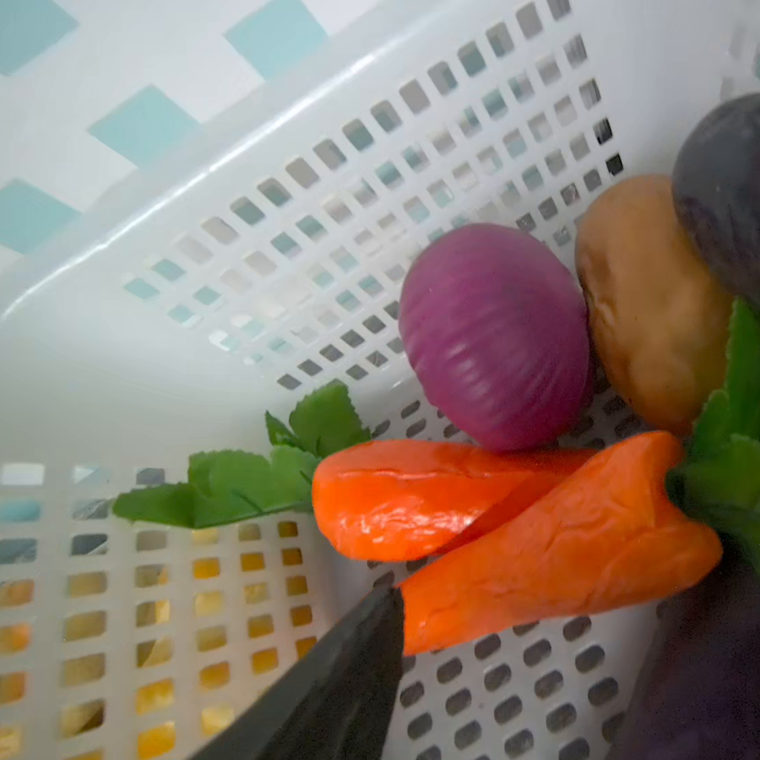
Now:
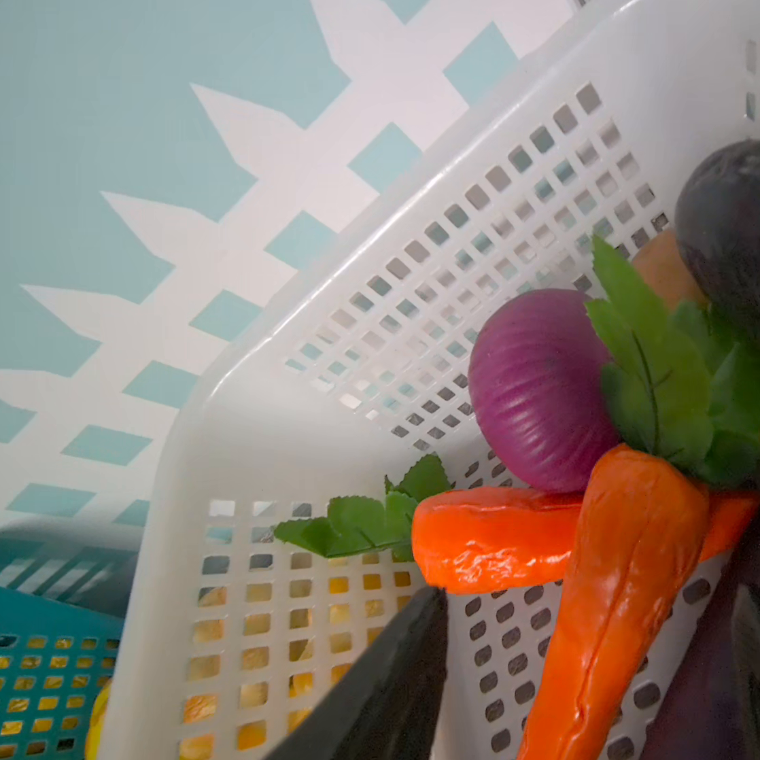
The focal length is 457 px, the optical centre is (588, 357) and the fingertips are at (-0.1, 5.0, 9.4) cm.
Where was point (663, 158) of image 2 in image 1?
[633, 92]
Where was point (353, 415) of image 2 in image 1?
[225, 357]
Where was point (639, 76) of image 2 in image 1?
out of view
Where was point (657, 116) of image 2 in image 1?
[632, 40]
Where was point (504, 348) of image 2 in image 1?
[446, 282]
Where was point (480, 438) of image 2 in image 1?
[403, 389]
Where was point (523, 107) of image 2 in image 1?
out of view
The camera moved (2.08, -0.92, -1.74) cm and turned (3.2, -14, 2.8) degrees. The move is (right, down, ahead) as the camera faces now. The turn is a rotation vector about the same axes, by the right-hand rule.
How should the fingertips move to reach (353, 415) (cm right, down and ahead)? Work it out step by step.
Same point in image 1: (225, 357)
Lens distortion: small
With the camera's turn undone = (225, 357) rotated by (-3.2, 14, -2.8) degrees = (380, 394)
Parallax in x = 380 − 353 = 27 px
Pixels from centre = 380 − 588 = -208 px
Depth = (focal length × move right − pixels from centre × move ahead) ÷ parallax = (457 × 2.08 − (-208) × (-1.74)) ÷ 27 = (950.56 − 361.92) ÷ 27 = 588.64 ÷ 27 = 21.8 cm
Right of the camera ≈ -11.2 cm
Down from the camera ≈ 2.6 cm
Offset = (right, down, depth) − fingertips = (-11.2, 2.6, 21.8) − (-0.1, 5.0, 9.4) = (-11.1, -2.4, 12.4) cm
Between the fingers? no
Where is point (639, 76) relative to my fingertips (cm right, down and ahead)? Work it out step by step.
Same point in image 1: out of view, so can't triangulate
Estimated depth ≈ 15.7 cm
Right of the camera ≈ 1.7 cm
Down from the camera ≈ -9.0 cm
Offset = (right, down, depth) − fingertips = (1.7, -9.0, 15.7) − (-0.1, 5.0, 9.4) = (1.8, -14.0, 6.3) cm
Between the fingers? no
